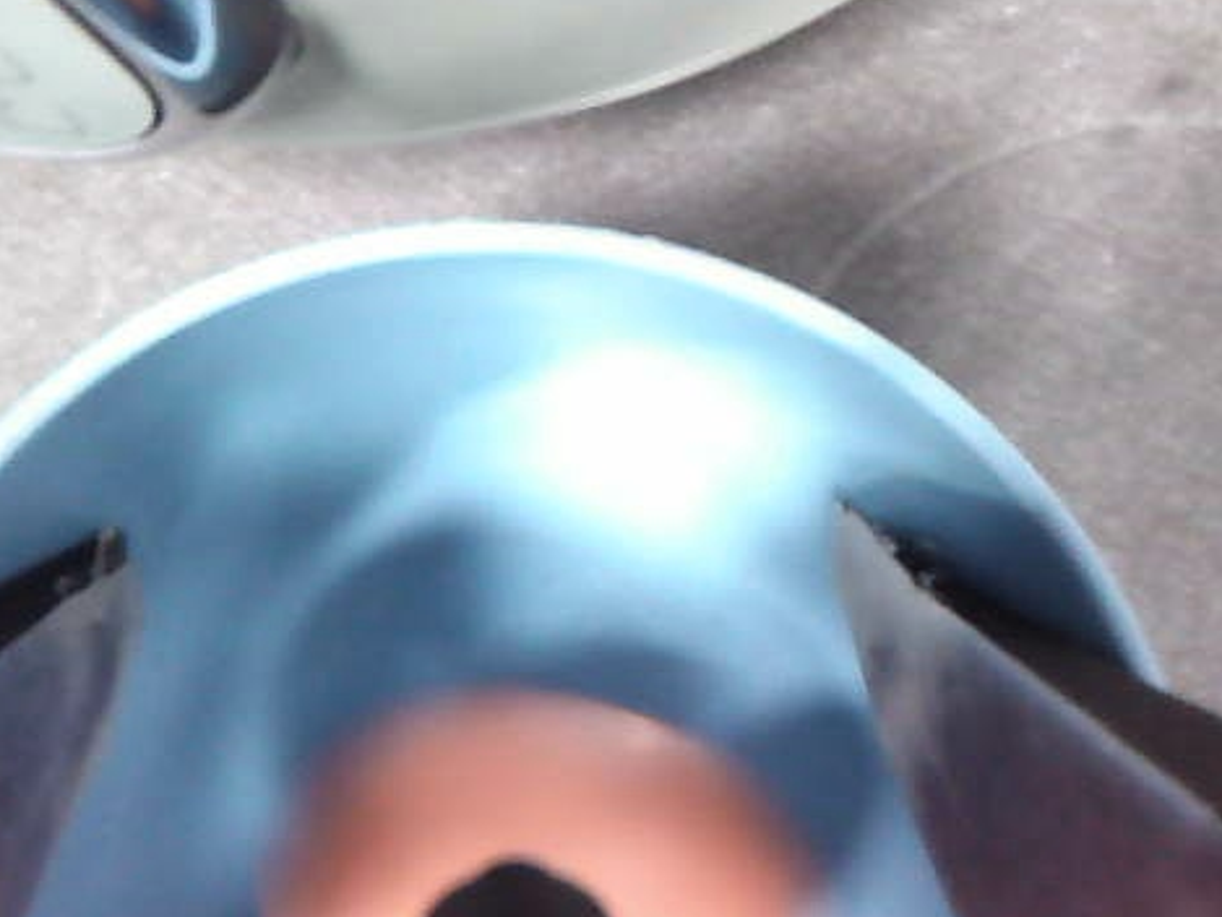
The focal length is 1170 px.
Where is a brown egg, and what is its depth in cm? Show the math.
Pixel: (530, 837)
Edge pixels: (298, 828), (782, 828)
Size in pixels = 782 - 298 = 484 px
True size ≈ 5.1 cm
Depth = focal length * true size / size in pixels = 1170 * 5.1 / 484 = 12.3 cm
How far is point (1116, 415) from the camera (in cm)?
15.9
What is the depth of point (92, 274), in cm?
17.0
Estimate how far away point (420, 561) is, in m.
0.143
